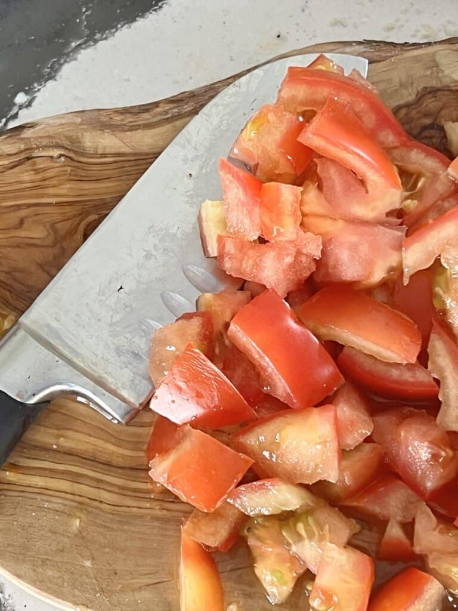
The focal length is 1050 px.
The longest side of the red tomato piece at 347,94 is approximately 1.9 inches.
